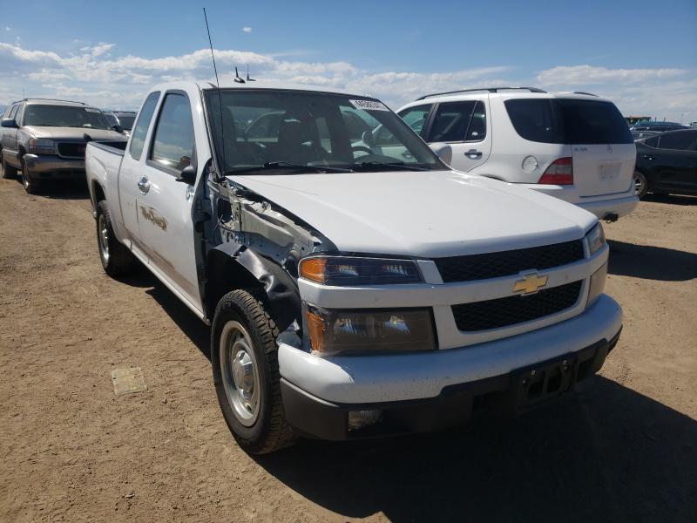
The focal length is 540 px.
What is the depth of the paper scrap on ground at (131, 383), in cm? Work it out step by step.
Edge pixels: (111, 383), (144, 377)
Physical span ~ 21.7 cm
Span in the image = sqrt((144 - 111)**2 + (383 - 377)**2) = 34 px
Depth = focal length * physical span / span in the image = 540 * 21.7 / 34 = 344.6 cm
